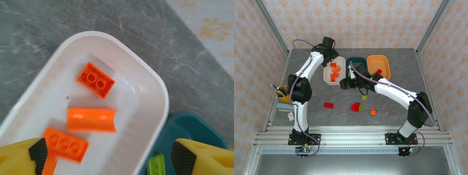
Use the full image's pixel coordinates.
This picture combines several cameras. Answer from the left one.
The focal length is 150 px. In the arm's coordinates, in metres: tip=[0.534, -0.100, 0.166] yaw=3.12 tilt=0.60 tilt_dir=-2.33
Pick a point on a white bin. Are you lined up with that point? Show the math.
White bin: pixel (156, 78)
Spot straight below the gripper: (71, 113)
Offset right in the picture ≈ 0.104 m
Offset up in the picture ≈ 0.045 m
Picture right, in the arm's axes = (cos(yaw), sin(yaw)) = (cos(3.12), sin(3.12)) = (-1.000, 0.022)
Picture up, in the arm's axes = (-sin(yaw), cos(yaw)) = (-0.022, -1.000)
Move = offset right × picture right + offset up × picture up = 0.104 × (-1.000, 0.022) + 0.045 × (-0.022, -1.000) = (-0.105, -0.043) m
Goal = tip + move = (0.534, -0.100) + (-0.105, -0.043) = (0.429, -0.143) m
Distance to move = √((-0.105)² + (-0.043)²) = 0.113 m
Lined up (within 0.02 m)? 0.113 ≥ 0.02, so no
